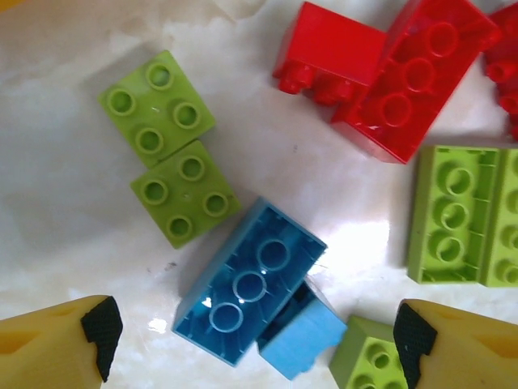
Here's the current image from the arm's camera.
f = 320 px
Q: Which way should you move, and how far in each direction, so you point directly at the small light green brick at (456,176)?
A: Right by 4 in, up by 1 in.
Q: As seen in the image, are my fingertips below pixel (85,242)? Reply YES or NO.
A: YES.
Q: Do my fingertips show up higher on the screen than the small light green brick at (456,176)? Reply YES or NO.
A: NO.
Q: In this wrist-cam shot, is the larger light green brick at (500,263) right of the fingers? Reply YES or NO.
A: YES.
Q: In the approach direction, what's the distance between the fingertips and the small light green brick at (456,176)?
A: 3 in.
